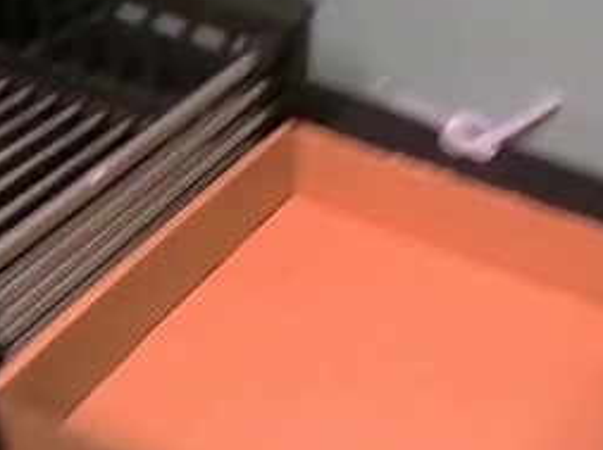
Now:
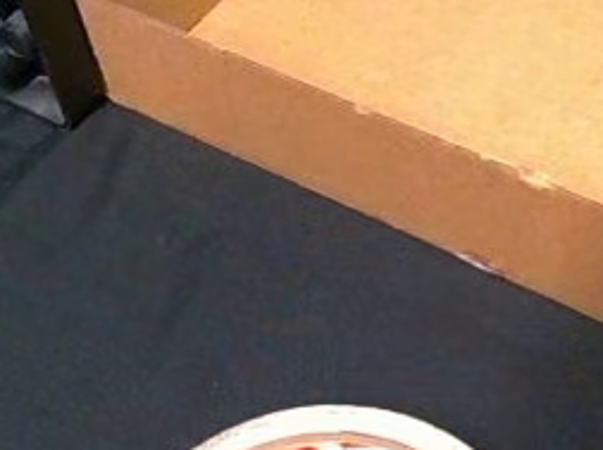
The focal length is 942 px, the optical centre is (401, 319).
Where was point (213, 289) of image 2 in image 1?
out of view
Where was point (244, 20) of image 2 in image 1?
[121, 398]
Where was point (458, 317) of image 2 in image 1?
out of view
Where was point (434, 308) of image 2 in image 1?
out of view
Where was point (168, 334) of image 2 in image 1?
out of view
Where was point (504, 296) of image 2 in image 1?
out of view
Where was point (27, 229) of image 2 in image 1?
out of view
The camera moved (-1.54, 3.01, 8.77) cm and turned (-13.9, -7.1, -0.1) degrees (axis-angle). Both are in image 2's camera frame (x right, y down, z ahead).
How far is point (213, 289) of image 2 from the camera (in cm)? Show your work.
Match in image 1: out of view, so can't triangulate
Depth by eye ≈ 22.5 cm
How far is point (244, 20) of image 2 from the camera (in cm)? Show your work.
Match in image 1: (121, 398)
Lens distortion: small
With the camera's turn undone = (121, 398) rotated by (13.9, 7.1, 0.1) degrees = (243, 168)
Parallax in y = 168 - 20 = 148 px
Pixels from centre = 168 - 319 = -151 px
Depth = (focal length × move down - pixels from centre × move ahead) / parallax = (942 × 3.01 - (-151) × 8.77) / 148 = (2835.42 - (-1324.27)) / 148 = 4159.69 / 148 = 28.1 cm
